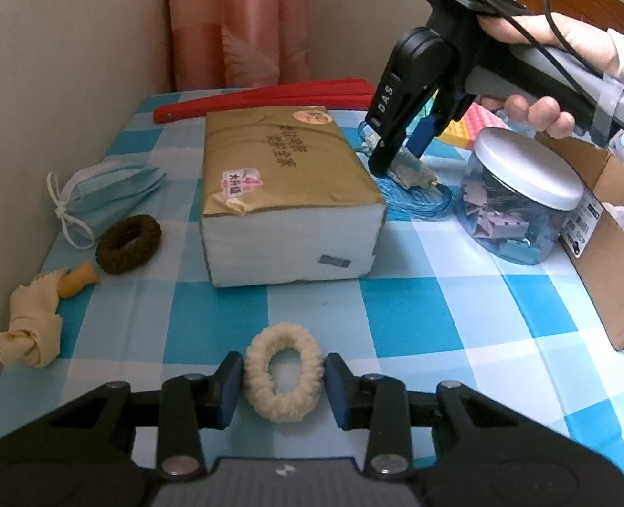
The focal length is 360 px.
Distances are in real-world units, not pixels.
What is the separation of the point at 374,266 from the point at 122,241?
0.550 feet

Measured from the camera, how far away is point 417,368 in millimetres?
178

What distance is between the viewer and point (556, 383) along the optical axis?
0.570ft

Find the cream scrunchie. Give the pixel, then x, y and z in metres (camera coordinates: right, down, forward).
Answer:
(284, 378), at (-0.013, 0.060, 0.163)

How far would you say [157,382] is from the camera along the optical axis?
157 mm

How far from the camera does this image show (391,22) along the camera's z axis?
37.71 inches

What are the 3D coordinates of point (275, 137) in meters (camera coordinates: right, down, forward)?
(-0.022, -0.073, 0.216)

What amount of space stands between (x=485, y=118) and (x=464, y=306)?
391 millimetres

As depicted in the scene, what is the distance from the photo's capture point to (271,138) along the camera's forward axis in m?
0.214

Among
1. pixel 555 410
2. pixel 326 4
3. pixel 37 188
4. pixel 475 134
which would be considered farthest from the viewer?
pixel 326 4

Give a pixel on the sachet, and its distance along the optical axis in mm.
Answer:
[411, 171], 299 mm

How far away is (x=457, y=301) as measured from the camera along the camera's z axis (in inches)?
8.50

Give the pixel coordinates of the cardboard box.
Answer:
(623, 261)

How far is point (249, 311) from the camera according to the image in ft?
0.639

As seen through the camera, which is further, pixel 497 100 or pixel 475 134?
pixel 475 134

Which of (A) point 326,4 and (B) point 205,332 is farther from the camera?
(A) point 326,4

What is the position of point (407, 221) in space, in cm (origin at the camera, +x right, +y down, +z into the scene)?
(7.4, -2.5, 26.9)

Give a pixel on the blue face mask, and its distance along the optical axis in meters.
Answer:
(108, 195), 0.226 meters

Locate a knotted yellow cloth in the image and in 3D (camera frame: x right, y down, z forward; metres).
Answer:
[34, 328], at (-0.144, 0.037, 0.141)

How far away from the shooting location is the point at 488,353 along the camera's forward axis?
18.8 cm

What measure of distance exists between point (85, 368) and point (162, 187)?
0.546 feet

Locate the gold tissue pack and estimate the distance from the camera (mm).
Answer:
[284, 195], 173 mm

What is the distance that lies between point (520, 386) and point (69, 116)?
38.5cm
